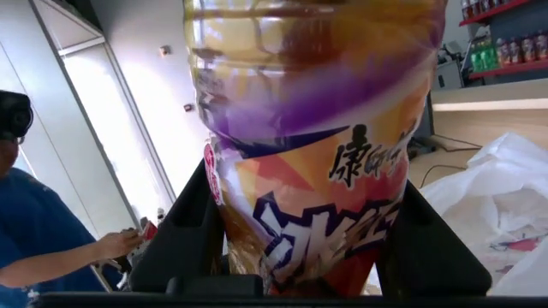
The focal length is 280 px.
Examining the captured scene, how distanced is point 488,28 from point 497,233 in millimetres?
1974

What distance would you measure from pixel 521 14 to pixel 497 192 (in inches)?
77.09

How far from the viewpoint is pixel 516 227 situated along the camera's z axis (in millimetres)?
416

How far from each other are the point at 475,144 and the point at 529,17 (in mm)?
1632

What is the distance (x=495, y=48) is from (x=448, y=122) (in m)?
1.434

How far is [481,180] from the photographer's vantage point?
47.3 centimetres

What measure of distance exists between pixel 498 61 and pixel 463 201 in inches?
71.19

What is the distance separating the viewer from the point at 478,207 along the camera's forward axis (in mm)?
475

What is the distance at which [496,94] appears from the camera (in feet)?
1.896

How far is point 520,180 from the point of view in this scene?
426 millimetres

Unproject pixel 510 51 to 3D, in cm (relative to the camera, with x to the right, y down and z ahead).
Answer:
(143.2, -62.0, 168.1)

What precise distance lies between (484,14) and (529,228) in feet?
5.845

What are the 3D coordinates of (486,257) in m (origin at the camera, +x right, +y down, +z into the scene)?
(0.302, 0.147, 0.394)

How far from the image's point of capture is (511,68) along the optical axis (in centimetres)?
169.3

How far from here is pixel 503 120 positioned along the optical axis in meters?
0.633

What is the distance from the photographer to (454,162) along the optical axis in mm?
727

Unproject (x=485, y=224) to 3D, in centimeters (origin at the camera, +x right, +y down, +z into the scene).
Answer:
(34.2, 11.4, 44.8)

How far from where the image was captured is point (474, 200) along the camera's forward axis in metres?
0.479
